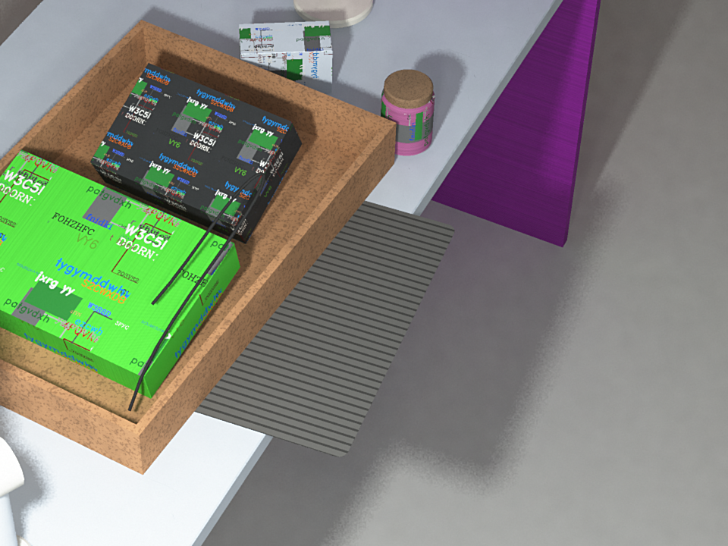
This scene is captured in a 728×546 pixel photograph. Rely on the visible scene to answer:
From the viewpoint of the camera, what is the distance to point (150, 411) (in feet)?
7.548

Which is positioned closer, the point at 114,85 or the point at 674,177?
the point at 114,85

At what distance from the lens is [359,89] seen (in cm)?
278.7

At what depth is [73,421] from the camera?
233.3 cm

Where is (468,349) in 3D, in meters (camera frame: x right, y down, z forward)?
(0.175, 0.129, 3.376)

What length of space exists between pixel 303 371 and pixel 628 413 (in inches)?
39.11

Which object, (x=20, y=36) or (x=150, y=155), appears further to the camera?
(x=20, y=36)

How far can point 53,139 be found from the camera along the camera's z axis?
104.34 inches

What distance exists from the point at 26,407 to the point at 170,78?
1.641 feet

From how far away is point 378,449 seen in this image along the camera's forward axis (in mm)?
3230

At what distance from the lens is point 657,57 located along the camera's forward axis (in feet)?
12.756

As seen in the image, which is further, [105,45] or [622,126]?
[622,126]

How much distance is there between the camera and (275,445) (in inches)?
127.19

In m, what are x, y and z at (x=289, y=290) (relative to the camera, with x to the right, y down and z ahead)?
(-0.094, 0.021, 2.522)

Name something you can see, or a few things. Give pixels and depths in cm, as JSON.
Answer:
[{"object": "jar", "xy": [409, 110], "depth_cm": 263.6}]

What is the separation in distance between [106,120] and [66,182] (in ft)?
0.768

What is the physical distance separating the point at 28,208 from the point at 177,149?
20.7 cm

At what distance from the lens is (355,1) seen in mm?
2893
